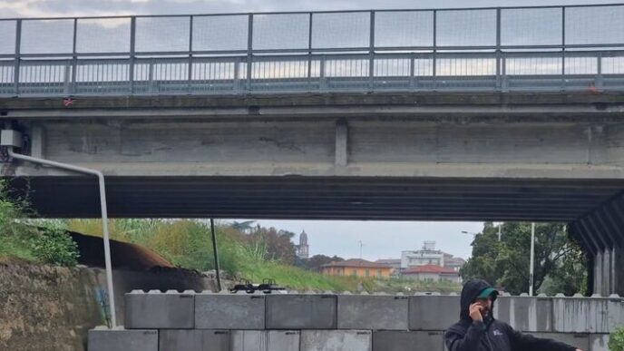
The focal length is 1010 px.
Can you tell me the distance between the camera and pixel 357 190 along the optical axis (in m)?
23.9

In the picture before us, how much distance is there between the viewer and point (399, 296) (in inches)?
758

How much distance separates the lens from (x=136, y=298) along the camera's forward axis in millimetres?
19672

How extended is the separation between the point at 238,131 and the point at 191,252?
30.2 meters

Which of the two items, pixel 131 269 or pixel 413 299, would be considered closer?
pixel 413 299

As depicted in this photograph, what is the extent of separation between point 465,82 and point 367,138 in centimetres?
235

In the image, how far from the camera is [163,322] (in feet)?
64.0

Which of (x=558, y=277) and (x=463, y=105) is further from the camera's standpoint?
(x=558, y=277)

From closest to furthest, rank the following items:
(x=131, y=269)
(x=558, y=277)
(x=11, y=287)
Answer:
(x=11, y=287), (x=131, y=269), (x=558, y=277)

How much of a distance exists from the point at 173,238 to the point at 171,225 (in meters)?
1.74

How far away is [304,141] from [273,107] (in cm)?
109

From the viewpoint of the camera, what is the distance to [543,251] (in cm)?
5472

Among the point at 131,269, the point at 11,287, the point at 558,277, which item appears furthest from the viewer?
the point at 558,277

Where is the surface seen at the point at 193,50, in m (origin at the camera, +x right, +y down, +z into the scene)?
(-2.61, -2.76, 22.38)

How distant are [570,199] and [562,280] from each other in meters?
24.6

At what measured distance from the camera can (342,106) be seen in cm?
2077

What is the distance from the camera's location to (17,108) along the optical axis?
72.4 ft

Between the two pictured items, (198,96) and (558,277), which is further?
(558,277)

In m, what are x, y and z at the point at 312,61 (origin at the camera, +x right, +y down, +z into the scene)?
(0.01, -2.43, 21.56)

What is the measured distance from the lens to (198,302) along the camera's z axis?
19578 millimetres

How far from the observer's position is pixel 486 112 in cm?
2045

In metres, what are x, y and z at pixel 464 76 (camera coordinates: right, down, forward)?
(3.17, -2.05, 21.08)

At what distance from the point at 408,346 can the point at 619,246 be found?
976 centimetres
